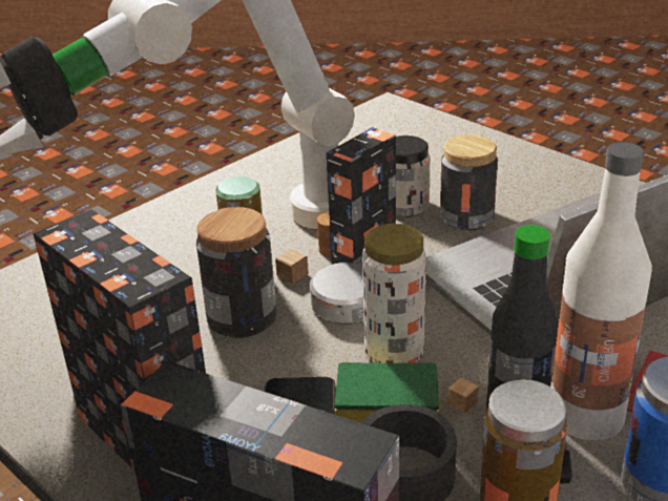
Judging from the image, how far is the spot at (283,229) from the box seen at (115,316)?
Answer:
51.1 centimetres
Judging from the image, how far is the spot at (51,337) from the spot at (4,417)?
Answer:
13.3 centimetres
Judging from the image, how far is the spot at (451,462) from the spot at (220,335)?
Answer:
34.9 centimetres
